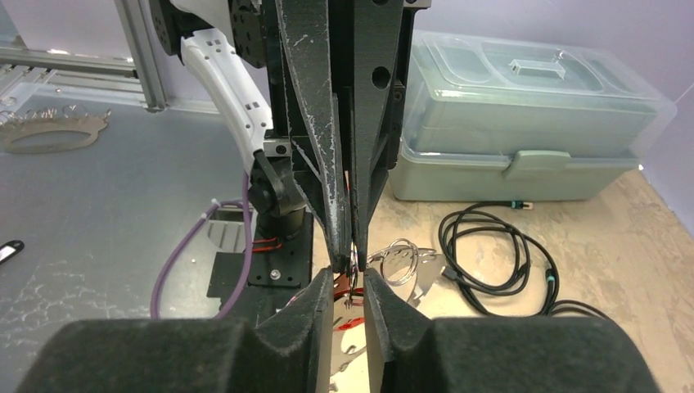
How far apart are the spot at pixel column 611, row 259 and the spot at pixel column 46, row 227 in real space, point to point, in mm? 857 mm
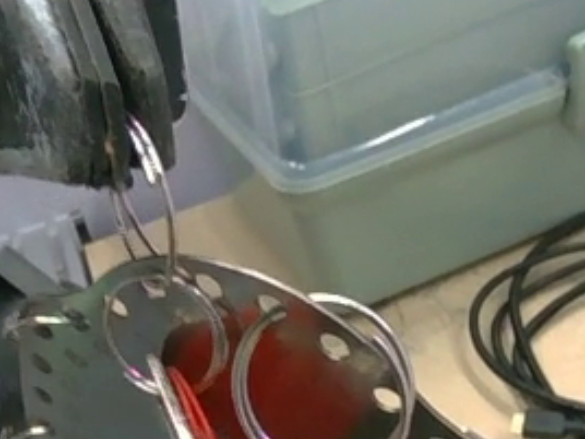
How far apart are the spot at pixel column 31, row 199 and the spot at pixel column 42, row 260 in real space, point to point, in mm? 62 mm
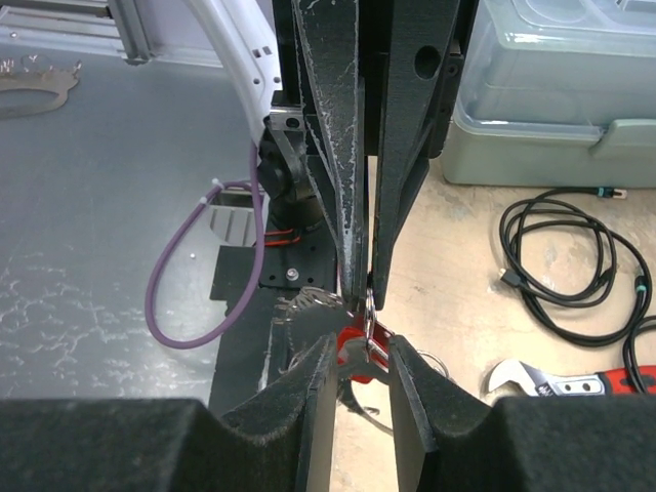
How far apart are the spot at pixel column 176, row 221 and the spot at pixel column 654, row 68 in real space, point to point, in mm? 533 mm
